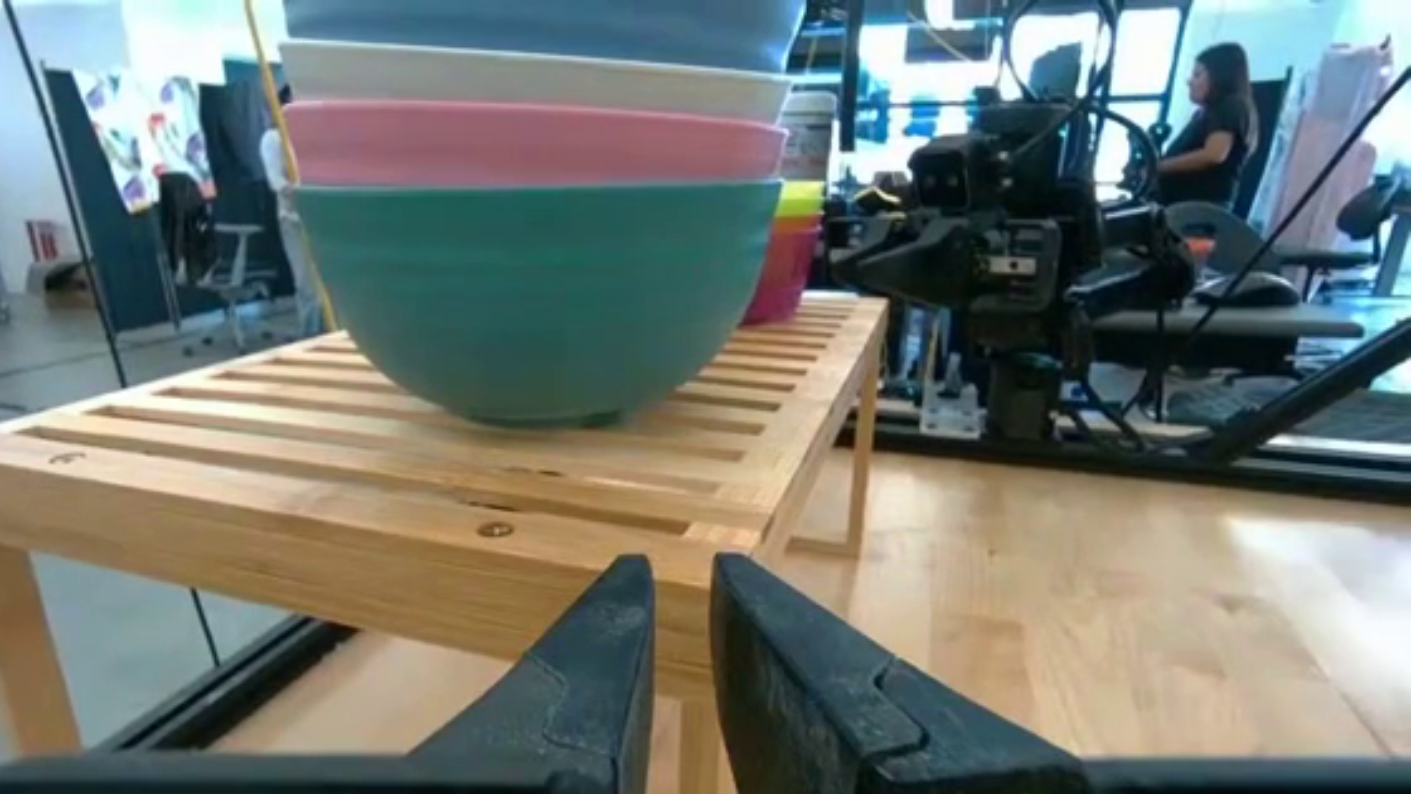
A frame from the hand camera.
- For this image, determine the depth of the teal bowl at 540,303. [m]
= 0.197
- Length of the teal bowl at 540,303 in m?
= 0.115
